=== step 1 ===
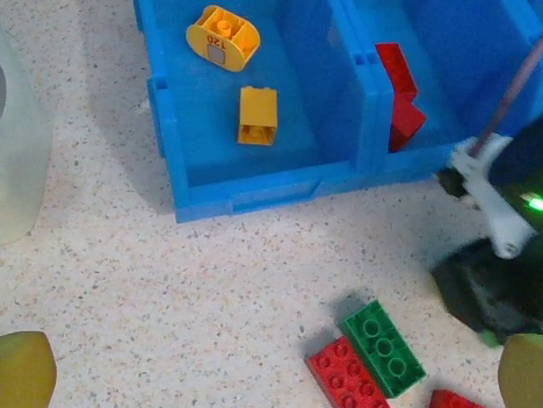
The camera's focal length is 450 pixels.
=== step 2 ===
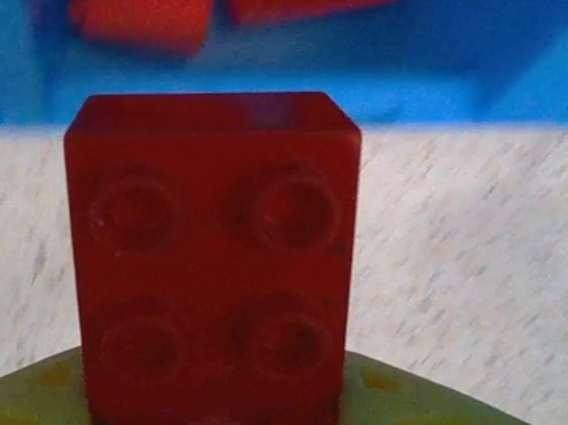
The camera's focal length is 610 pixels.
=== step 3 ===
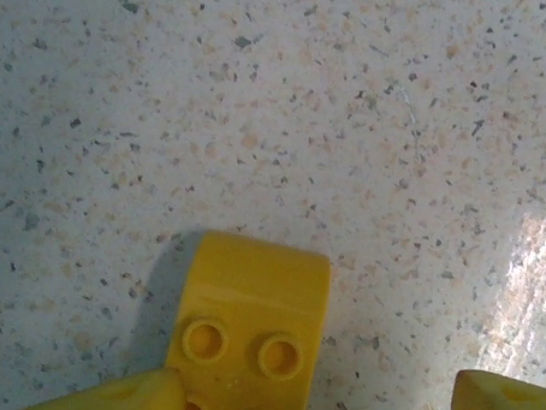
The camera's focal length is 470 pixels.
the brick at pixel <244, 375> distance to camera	0.10 m
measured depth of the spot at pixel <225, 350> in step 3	0.10 m
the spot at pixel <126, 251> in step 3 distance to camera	0.12 m
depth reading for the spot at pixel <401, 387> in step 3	0.12 m
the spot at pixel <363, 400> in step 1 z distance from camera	0.32 m
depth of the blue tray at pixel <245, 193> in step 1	0.33 m
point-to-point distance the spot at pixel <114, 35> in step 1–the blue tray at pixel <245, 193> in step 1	0.24 m
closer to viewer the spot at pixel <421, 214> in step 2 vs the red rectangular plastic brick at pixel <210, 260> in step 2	the red rectangular plastic brick at pixel <210, 260> in step 2
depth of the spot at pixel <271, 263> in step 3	0.11 m
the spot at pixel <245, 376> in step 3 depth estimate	0.10 m
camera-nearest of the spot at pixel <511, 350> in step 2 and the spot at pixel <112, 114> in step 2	the spot at pixel <112, 114> in step 2
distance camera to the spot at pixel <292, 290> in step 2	0.06 m
